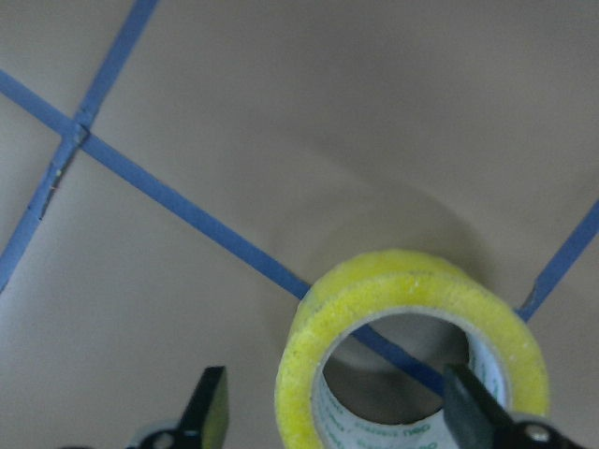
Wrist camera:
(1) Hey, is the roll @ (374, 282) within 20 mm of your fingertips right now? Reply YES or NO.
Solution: NO
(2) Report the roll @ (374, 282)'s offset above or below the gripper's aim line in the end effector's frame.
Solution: up: 33 mm
